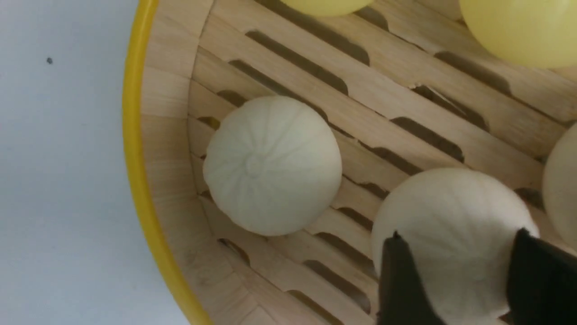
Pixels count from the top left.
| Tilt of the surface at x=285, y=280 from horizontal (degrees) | 2 deg |
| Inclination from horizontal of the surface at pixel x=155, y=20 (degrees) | 85 deg |
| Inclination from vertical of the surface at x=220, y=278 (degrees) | 0 deg |
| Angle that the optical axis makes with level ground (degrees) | 70 deg |
